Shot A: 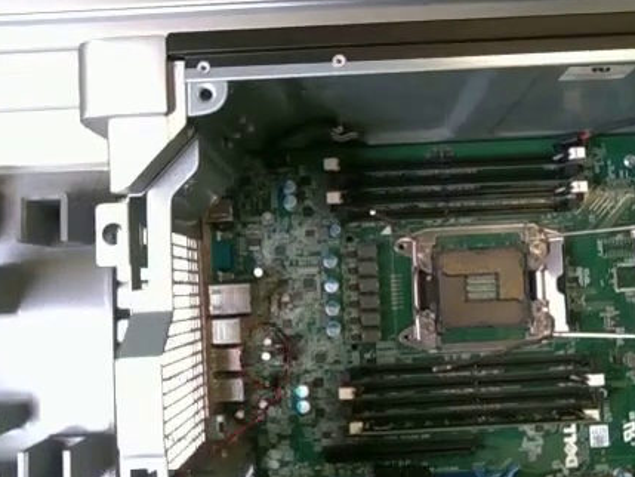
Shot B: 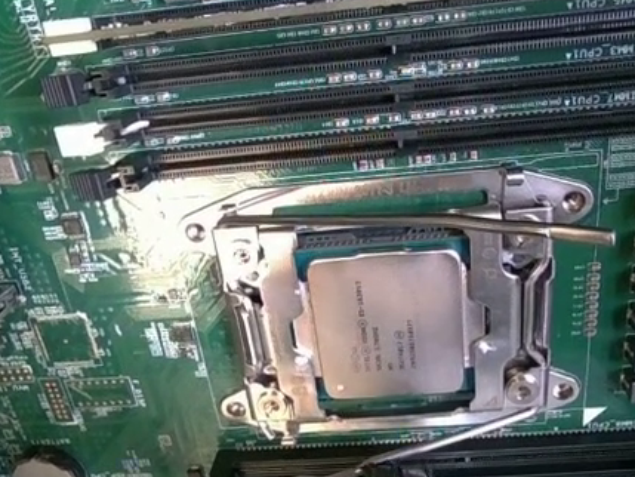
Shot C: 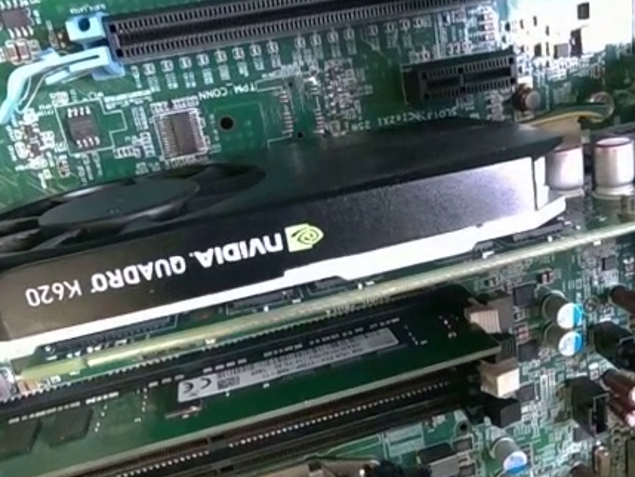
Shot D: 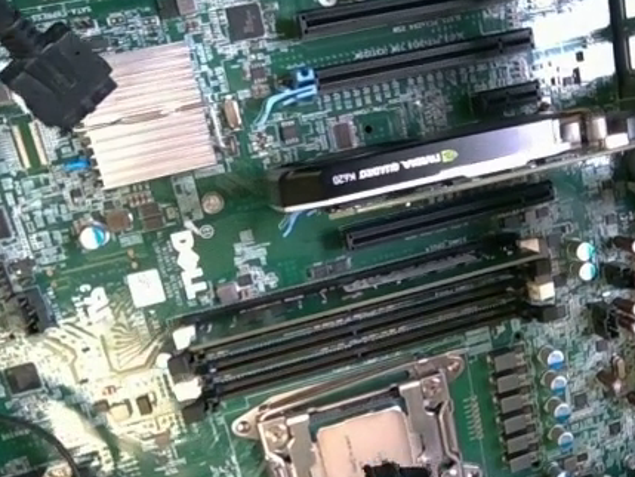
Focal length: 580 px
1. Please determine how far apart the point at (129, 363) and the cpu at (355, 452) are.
10.1 centimeters
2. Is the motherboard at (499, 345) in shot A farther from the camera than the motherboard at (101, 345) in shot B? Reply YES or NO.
YES
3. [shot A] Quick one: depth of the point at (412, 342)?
35.4 centimeters
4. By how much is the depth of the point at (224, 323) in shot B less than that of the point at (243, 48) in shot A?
5.6 centimeters
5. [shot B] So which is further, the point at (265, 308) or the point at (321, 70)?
the point at (265, 308)
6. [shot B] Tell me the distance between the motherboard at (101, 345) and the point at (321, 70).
10.1 centimeters
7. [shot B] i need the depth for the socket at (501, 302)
14.6 centimeters
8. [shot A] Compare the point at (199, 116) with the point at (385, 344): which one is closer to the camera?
the point at (199, 116)
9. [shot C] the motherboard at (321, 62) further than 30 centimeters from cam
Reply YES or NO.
NO
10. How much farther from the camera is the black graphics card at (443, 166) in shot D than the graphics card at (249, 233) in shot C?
9.1 centimeters
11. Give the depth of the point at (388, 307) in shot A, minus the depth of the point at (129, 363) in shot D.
12.4 centimeters
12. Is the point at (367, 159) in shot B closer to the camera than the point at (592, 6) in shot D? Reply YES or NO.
YES
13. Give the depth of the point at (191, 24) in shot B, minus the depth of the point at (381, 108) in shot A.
-16.1 centimeters
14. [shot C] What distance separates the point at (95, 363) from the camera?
7.3 centimeters
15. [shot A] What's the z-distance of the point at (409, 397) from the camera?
34.7 centimeters
